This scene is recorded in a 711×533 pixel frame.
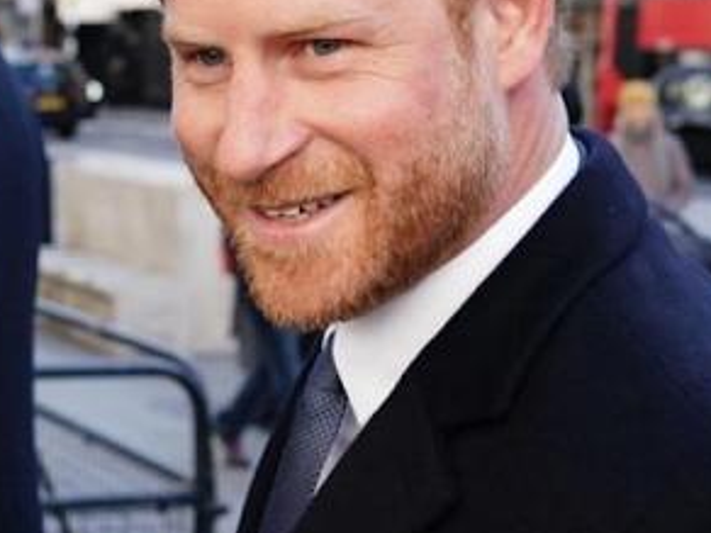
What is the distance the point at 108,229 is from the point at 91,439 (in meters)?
8.29

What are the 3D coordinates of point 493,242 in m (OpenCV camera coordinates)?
(0.09, -0.02, 1.43)

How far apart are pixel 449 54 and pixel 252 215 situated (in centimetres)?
16

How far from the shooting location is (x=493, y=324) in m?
1.39

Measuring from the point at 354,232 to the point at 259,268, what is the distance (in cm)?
7

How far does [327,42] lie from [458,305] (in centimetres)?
19

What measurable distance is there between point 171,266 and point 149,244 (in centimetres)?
43

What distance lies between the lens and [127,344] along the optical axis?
4613mm

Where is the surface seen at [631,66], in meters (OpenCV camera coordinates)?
(3.78, -2.73, 30.69)

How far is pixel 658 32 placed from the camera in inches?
1188

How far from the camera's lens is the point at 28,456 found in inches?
94.2

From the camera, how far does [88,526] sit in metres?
4.65

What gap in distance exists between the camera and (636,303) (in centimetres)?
138

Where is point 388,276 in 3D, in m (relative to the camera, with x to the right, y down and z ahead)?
(0.02, 0.01, 1.41)

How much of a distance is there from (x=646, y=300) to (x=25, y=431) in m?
1.15

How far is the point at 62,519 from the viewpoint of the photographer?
174 inches

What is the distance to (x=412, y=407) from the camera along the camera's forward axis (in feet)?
4.57

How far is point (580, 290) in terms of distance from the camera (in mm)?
1388
